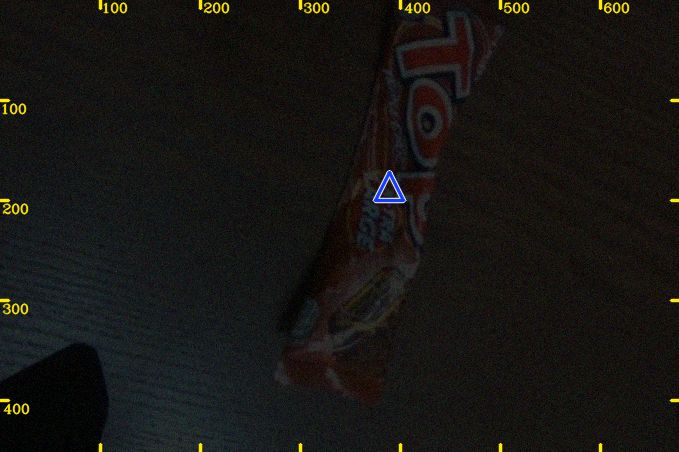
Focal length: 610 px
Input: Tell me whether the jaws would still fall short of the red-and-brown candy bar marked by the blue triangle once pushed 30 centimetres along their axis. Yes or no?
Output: no
